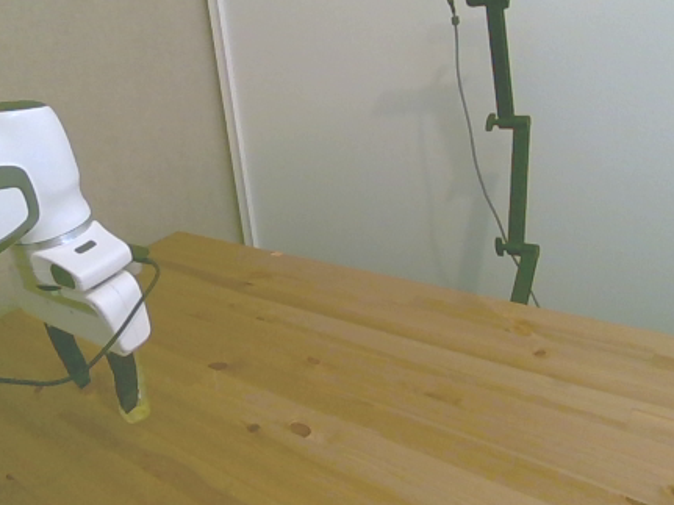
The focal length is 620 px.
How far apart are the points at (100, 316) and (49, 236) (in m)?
0.09
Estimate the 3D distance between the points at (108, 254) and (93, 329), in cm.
8.7
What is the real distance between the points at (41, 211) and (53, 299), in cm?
13.3
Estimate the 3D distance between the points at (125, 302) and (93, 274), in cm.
4.5
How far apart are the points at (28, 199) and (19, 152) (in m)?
0.04
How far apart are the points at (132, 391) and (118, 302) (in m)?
0.14
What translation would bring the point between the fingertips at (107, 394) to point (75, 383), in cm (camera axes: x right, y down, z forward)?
-4.1, -0.7, 1.6
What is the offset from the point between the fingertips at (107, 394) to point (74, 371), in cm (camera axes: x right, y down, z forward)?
-4.1, -2.3, 1.1
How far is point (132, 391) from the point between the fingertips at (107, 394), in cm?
5.5
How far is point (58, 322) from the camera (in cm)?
67.3
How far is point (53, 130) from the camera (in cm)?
59.2
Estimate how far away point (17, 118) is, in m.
0.57
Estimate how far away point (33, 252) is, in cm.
60.0
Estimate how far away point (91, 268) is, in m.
0.58
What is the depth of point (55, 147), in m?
0.59
